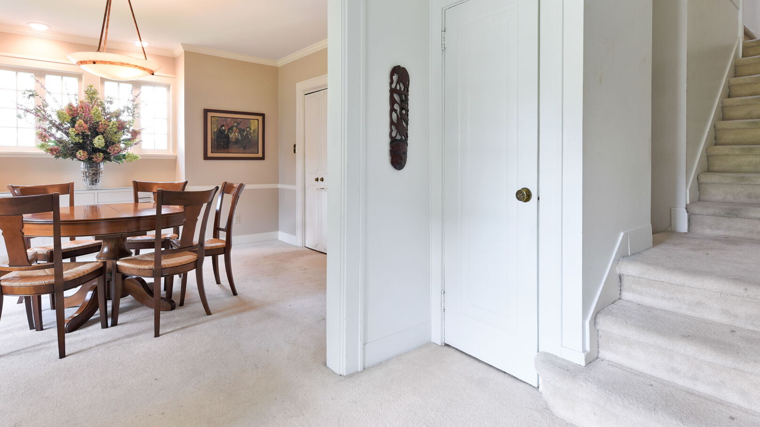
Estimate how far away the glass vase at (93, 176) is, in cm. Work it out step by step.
Endpoints: (92, 161), (92, 188)
True size ≈ 26.1 cm
Size in pixels = 188 - 161 = 27 px
Focal length ≈ 400 px
Distance = focal length * true size / size in pixels = 400 * 26.1 / 27 = 386.7 cm
